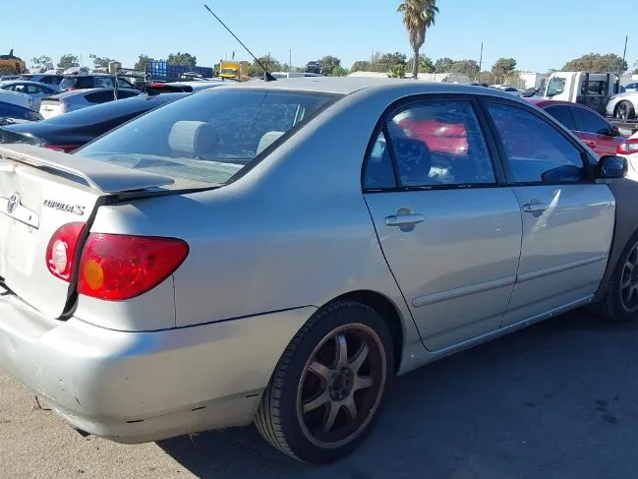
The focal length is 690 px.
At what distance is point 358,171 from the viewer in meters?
2.95

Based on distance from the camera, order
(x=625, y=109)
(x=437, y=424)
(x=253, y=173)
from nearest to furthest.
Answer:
(x=253, y=173) < (x=437, y=424) < (x=625, y=109)

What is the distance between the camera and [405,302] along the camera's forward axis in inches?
122

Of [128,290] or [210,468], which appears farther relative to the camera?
[210,468]

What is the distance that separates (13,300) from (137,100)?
5.22 meters

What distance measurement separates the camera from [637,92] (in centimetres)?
2350

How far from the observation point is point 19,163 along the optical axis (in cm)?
286

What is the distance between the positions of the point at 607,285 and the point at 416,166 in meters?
2.11

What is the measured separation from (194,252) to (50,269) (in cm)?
57

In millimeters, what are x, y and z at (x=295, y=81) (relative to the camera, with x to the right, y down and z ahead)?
(-125, -835, 3645)

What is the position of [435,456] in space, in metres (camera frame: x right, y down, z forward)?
(0.52, 0.97, 3.08)

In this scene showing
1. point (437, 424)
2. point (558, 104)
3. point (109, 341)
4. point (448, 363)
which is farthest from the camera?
point (558, 104)

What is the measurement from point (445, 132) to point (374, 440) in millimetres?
1575

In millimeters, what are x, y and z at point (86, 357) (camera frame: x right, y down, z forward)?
(-773, 391, 2268)

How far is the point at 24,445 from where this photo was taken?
119 inches

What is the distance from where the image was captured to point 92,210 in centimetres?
236

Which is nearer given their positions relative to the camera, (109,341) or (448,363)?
(109,341)

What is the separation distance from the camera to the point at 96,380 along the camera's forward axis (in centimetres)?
225

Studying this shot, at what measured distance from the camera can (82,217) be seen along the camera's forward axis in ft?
7.82

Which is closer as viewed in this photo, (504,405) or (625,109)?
(504,405)

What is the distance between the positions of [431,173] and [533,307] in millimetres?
1190

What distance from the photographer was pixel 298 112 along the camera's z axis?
3.15m

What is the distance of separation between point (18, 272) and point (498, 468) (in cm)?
218
